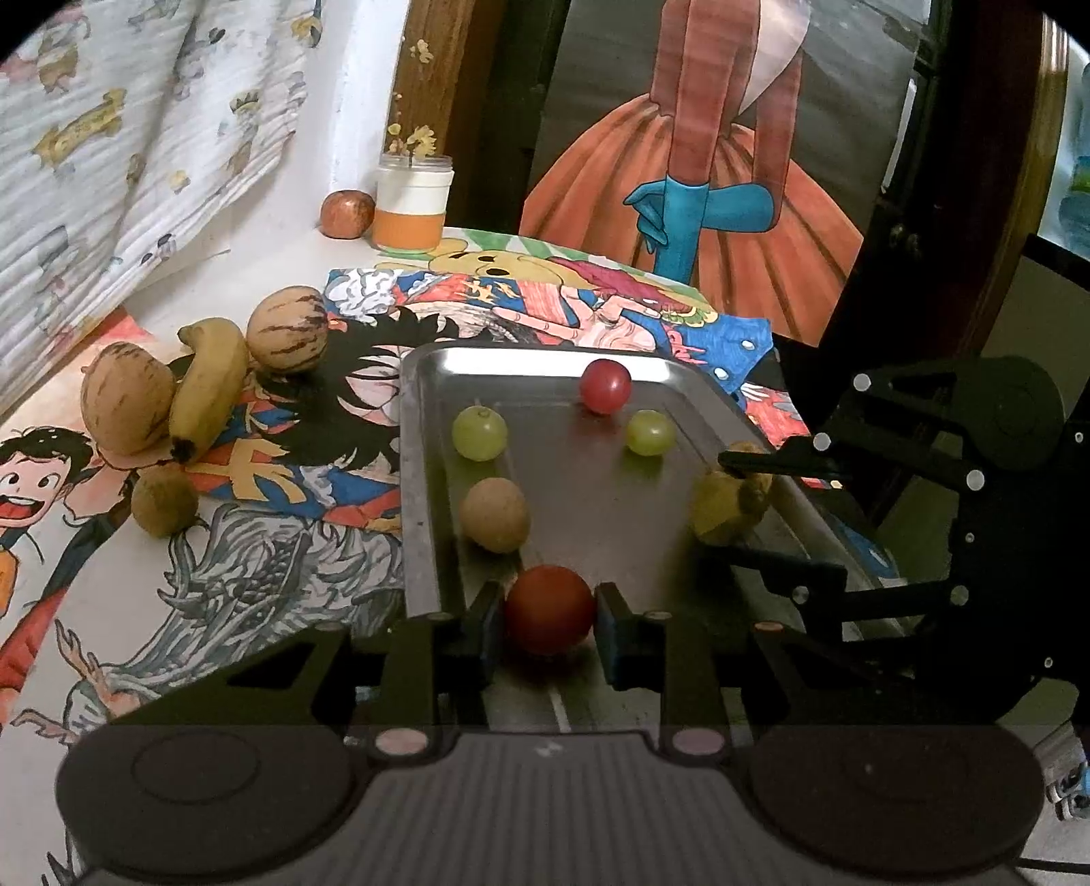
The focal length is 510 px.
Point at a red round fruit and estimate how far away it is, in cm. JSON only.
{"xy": [548, 608], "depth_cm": 13.9}
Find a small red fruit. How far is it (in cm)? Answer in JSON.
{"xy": [605, 386], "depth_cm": 27.8}
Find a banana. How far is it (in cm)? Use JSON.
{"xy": [207, 384], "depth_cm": 18.8}
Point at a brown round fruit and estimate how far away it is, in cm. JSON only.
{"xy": [494, 523], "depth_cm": 18.2}
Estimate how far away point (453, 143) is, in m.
0.540
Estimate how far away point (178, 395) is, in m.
0.177
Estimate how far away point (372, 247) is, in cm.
49.6
